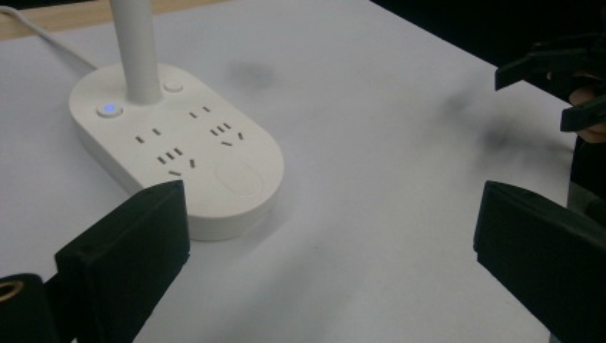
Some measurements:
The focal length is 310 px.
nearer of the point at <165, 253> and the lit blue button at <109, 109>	the point at <165, 253>
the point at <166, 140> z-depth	21.4cm
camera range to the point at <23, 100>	24.4cm
